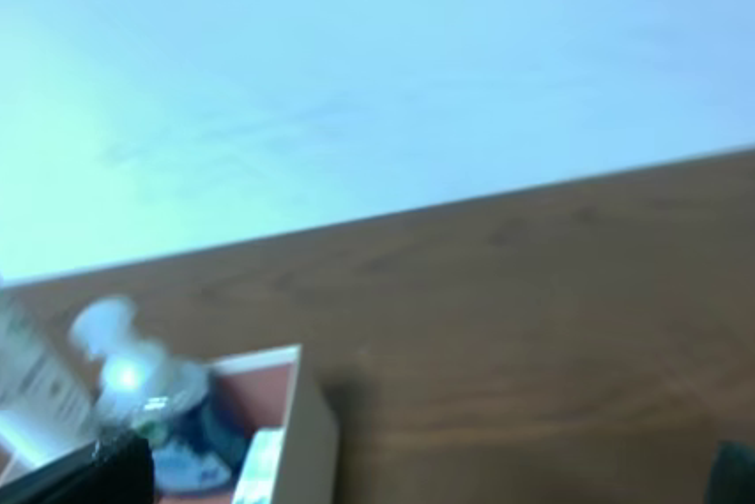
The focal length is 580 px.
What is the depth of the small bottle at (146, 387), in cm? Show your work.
True span ≈ 15.5 cm
Opposite edges: (80, 313), (232, 483)
Span in the image = sqrt((232 - 80)^2 + (483 - 313)^2) = 228 px
Depth = focal length * true span / span in the image = 580 * 15.5 / 228 = 39.4 cm
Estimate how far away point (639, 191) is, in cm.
61.4
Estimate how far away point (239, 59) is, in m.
0.586
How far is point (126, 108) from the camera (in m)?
0.622
